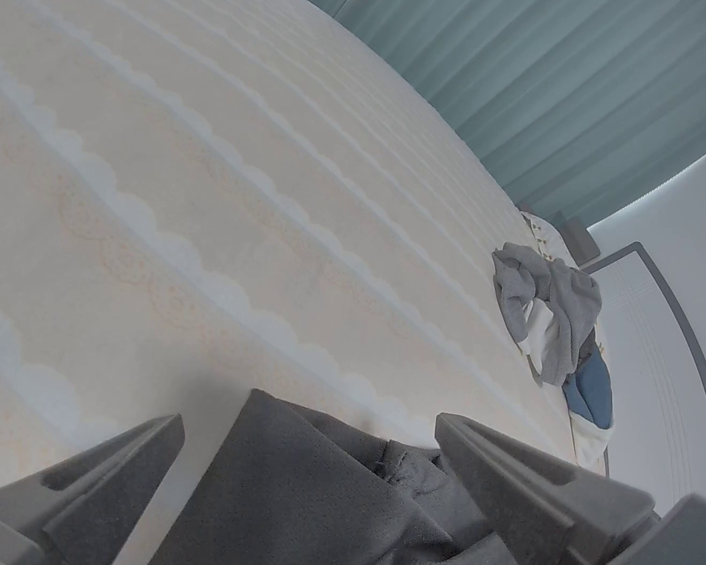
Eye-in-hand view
<question>Point (150,257) closer than point (477,206)? (yes/no)</question>
<answer>Yes.</answer>
<question>depth from camera for point (62,333)
[mm] Leave out the unit.</question>
<answer>64</answer>
<question>Of the two, point (484,294) and point (172,300), which one is farther back?</question>
<answer>point (484,294)</answer>
<question>I want to know how far point (242,344) is from the camera. [mm] Leave out the unit.</question>
<answer>111</answer>
<question>What's the distance to point (164,259) from the camera position? [mm] Leave out the unit.</question>
<answer>102</answer>
<question>Point (172,300) to point (477,206), how far? [mm] Leave out the unit.</question>
<answer>580</answer>
